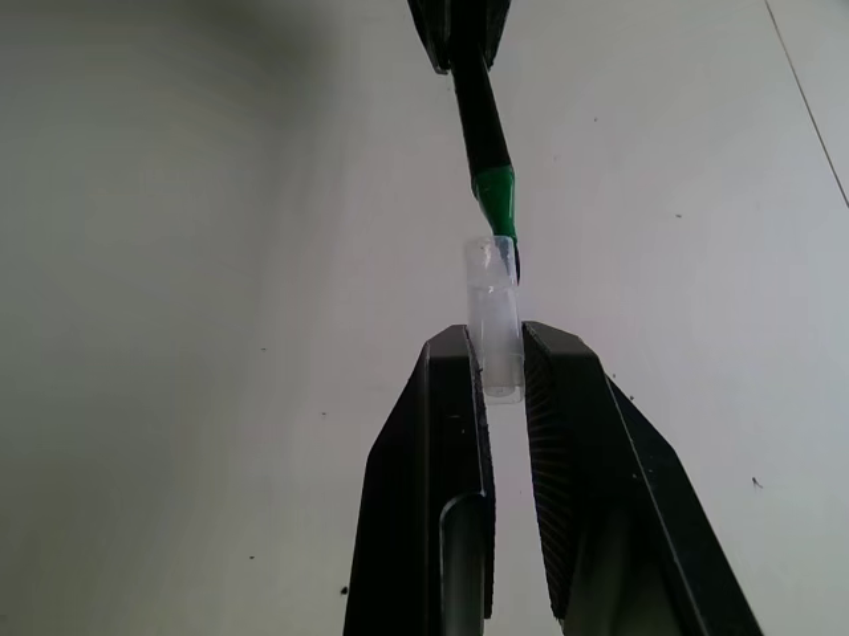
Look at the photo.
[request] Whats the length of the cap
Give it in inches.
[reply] 1.3 inches.
